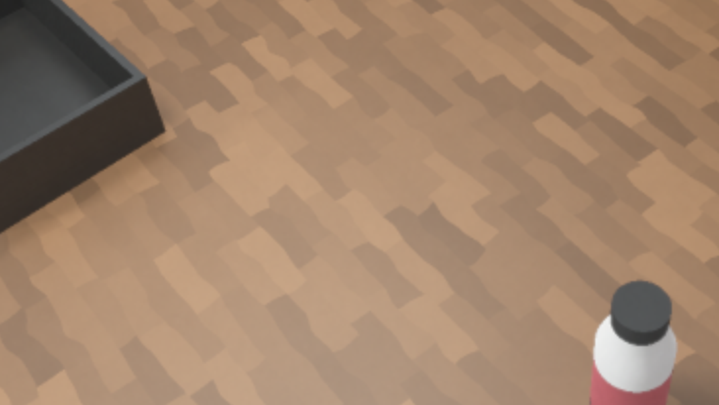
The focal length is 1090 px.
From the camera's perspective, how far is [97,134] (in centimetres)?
76.1

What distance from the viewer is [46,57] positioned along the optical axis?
85.9 centimetres

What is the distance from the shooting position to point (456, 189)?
738mm

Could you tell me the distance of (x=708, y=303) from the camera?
65.8cm

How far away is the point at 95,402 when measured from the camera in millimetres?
670

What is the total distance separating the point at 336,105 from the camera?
80.0 centimetres
